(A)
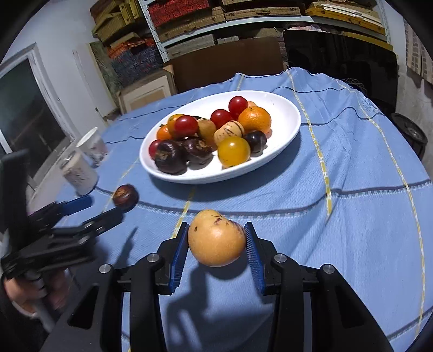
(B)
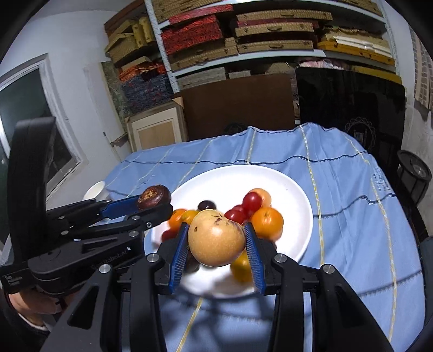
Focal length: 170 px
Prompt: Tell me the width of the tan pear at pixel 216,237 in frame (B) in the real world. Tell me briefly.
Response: About 4.0 cm, judging by the image.

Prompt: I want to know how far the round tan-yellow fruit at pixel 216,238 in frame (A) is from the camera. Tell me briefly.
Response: Somewhere near 9.8 cm.

